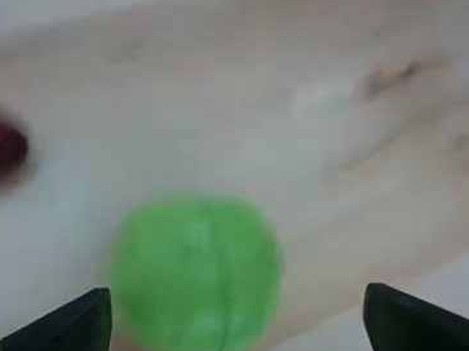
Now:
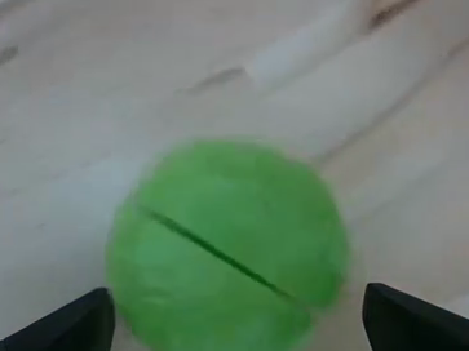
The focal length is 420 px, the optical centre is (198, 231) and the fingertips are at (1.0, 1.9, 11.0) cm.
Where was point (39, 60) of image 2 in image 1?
[150, 58]
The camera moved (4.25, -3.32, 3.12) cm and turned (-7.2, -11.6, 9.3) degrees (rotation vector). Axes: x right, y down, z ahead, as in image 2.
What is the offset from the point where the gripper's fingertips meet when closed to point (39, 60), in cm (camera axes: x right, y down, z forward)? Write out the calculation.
Match in image 1: (150, 58)
Lens distortion: small
Without the rotation = (150, 58) rotated by (7.2, 11.6, -9.3) degrees = (202, -1)
Shift in x = 202 - 39 = 163 px
Pixels from centre = 202 - 198 = 4 px
Depth = (focal length * move right - pixels from centre * move ahead) / shift = (420 * 4.25 - 4 * 3.12) / 163 = (1785 - 12.48) / 163 = 1772.52 / 163 = 10.9 cm
Right of the camera = (x - centre x) * depth / focal length = (39 - 198) * 10.9 / 420 = -4.1 cm
Down from the camera = (y - centre y) * depth / focal length = (60 - 231) * 10.9 / 420 = -4.4 cm
Offset = (right, down, depth) - fingertips = (-4.1, -4.4, 10.9) - (1.0, 1.9, 11.0) = (-5.1, -6.3, -0.1) cm
Between the fingers? no
